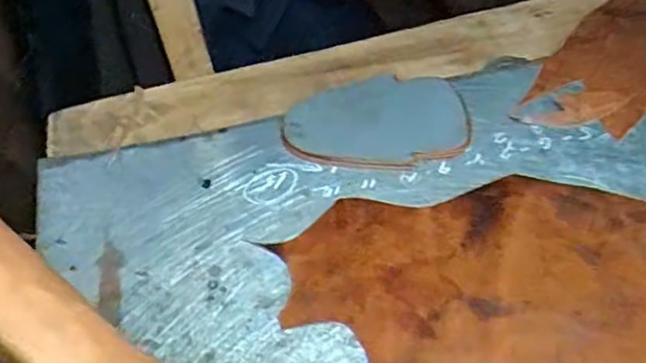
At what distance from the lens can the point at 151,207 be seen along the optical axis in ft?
1.599

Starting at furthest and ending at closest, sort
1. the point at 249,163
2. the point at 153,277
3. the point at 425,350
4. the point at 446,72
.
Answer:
the point at 446,72 → the point at 249,163 → the point at 153,277 → the point at 425,350

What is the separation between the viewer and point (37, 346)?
29.4cm

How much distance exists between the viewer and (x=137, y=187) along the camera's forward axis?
19.84 inches

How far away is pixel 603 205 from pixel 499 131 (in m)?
0.104

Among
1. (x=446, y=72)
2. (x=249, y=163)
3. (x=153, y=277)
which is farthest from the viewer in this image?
(x=446, y=72)

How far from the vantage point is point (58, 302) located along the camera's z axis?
30.9 cm

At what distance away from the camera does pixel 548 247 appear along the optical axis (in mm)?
432

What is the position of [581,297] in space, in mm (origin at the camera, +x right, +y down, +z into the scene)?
(174, 78, 405)

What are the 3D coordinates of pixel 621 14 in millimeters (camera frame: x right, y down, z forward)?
(299, -168, 603)

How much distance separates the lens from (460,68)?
562mm

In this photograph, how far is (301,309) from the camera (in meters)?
0.419

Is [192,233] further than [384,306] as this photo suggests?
Yes

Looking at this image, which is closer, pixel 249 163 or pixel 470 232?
pixel 470 232

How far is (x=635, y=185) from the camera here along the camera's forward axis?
1.541 ft

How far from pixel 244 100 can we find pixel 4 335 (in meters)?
0.319

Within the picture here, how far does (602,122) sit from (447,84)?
134mm

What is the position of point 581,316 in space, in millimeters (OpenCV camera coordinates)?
(171, 90, 397)

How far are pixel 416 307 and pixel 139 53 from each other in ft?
1.132

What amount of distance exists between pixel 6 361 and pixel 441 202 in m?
0.309

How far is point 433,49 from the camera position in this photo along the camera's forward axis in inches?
23.24

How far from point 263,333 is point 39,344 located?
0.153m
